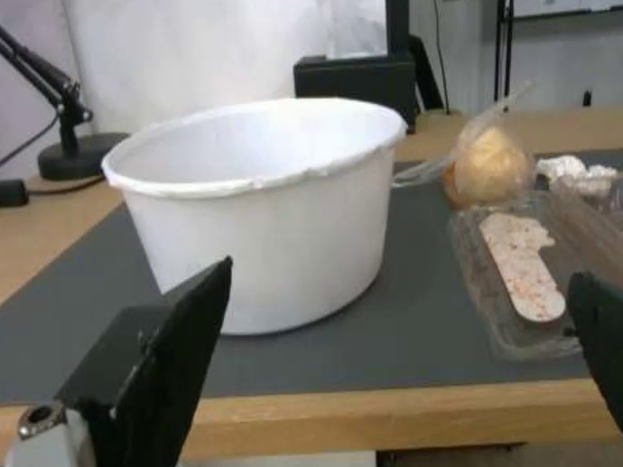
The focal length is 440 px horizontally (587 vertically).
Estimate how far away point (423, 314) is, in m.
0.324
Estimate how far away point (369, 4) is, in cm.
72.2
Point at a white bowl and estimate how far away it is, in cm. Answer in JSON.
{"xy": [266, 204], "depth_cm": 26.1}
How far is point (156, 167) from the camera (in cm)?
36.9
